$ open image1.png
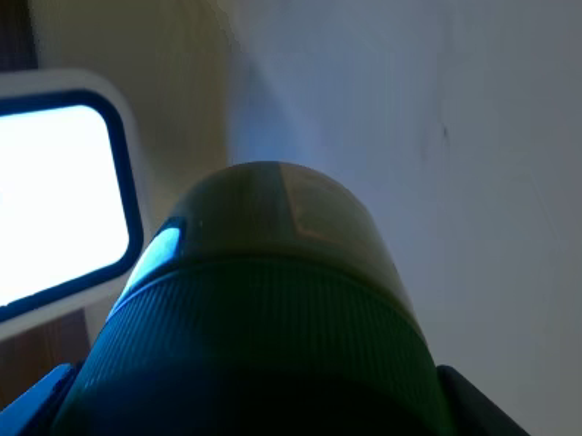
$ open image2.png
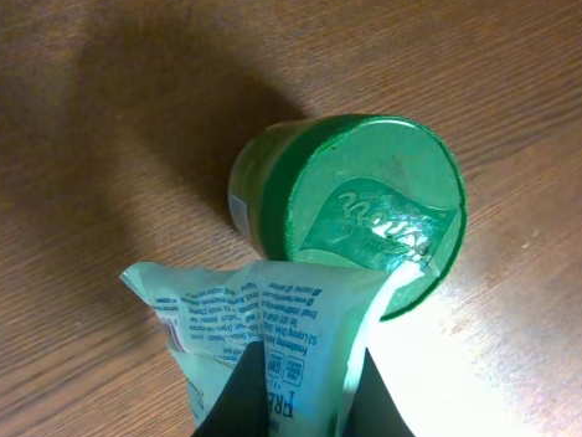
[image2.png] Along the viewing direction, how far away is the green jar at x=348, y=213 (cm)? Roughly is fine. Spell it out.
Eleven centimetres.
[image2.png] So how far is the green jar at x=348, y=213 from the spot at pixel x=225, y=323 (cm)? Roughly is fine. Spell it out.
Four centimetres.
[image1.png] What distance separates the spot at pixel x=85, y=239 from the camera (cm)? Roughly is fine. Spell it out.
Eighteen centimetres.
